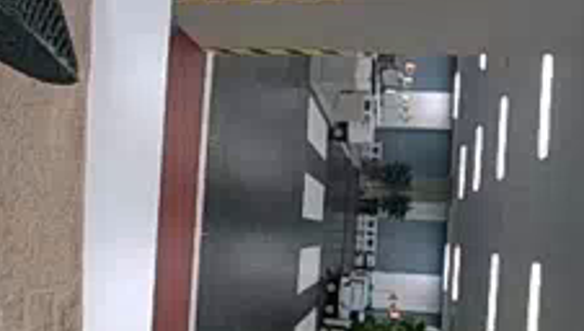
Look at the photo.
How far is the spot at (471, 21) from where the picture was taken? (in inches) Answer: Approximately 95.4 inches.
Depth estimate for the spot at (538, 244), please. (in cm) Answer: Approximately 601.5 centimeters.
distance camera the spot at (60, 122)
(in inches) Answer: Approximately 15.9 inches.
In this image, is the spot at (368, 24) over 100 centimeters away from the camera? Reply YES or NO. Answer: YES.
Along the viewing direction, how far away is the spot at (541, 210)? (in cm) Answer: Approximately 598.0 centimeters.
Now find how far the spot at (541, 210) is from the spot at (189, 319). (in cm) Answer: Approximately 432.7 centimeters.
